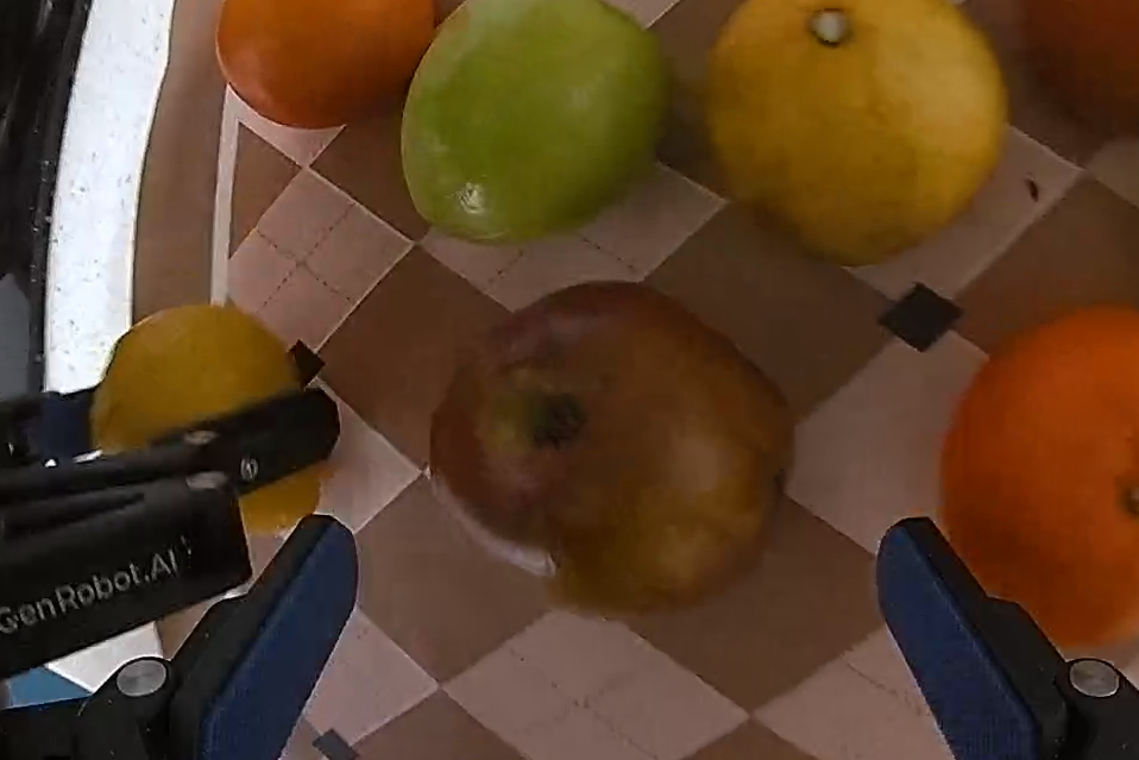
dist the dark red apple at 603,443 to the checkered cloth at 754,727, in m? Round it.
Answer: Approximately 0.09 m.
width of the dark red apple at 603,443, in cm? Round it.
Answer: Approximately 6 cm.
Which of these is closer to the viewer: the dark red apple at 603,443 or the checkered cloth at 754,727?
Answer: The dark red apple.
